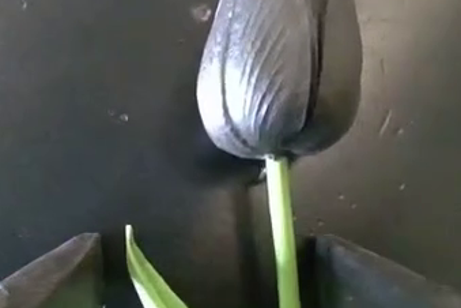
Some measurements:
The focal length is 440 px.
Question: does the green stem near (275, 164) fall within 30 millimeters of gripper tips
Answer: no

